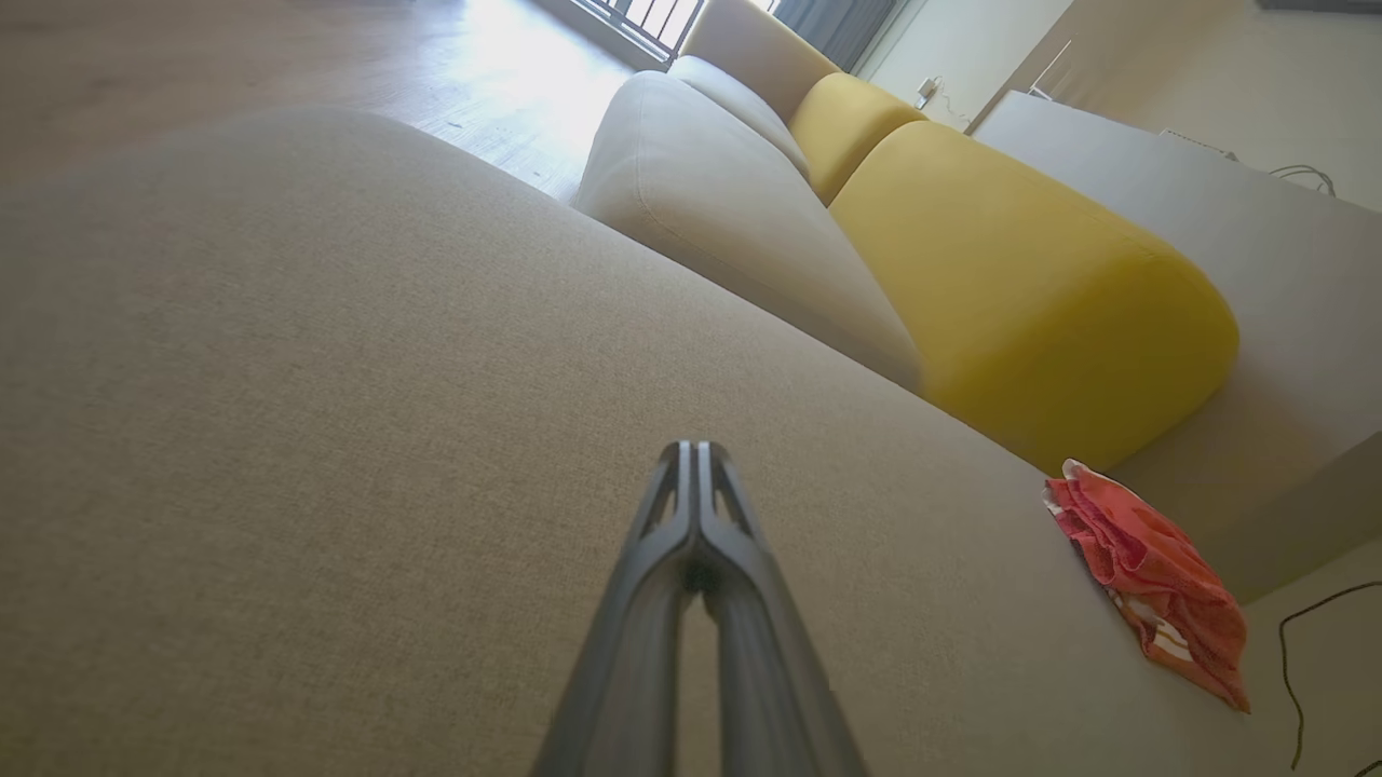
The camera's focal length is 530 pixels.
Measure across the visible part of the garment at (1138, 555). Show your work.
True size ≈ 27.9 cm
Edges: (1068, 459), (1250, 710)
Size in the image = √((1250 - 1068)² + (710 - 459)²) = 310 px
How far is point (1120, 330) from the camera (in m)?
0.727
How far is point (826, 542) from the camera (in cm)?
29.6
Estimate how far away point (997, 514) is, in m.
0.442
